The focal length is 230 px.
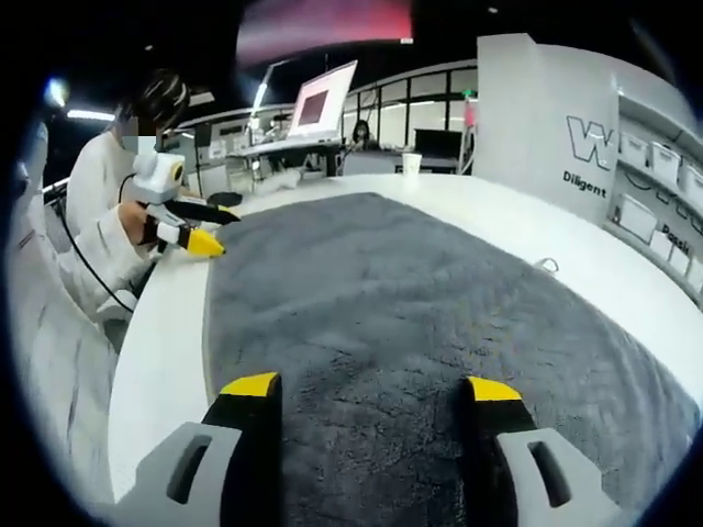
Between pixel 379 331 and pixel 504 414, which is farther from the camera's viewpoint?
pixel 379 331

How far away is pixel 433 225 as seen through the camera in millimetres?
325

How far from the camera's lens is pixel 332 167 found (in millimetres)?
737

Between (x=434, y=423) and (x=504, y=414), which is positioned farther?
(x=434, y=423)

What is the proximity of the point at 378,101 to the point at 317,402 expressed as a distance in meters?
5.809

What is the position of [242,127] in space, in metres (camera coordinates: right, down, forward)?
(-3.238, -3.868, 4.662)

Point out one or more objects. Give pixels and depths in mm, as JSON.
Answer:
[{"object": "towel", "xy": [439, 362], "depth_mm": 129}]

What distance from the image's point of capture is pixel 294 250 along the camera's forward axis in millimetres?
252

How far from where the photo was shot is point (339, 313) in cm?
16.8

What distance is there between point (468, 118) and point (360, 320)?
285.4cm

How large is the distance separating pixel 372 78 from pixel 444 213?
552.0cm

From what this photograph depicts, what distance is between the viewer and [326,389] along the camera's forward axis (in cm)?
11.5

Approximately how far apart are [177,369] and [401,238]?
0.878 feet

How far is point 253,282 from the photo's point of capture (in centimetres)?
19.8

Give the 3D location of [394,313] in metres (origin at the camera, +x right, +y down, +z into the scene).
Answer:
(0.023, 0.030, 0.168)

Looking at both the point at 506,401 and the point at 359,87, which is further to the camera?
the point at 359,87

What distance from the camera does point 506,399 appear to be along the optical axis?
0.254 feet

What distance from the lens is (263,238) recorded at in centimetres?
28.0
